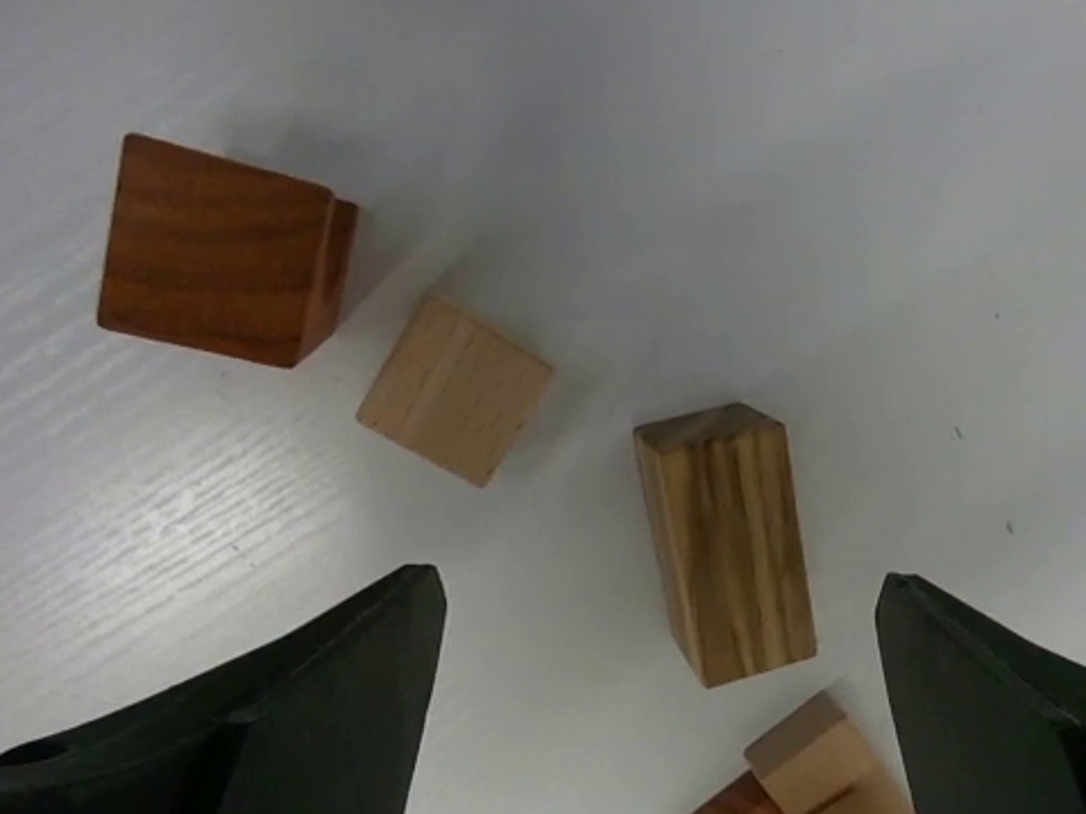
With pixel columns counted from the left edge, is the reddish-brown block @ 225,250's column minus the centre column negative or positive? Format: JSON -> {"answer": "negative"}
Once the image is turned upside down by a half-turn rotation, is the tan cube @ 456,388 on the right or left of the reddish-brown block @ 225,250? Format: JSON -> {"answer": "left"}
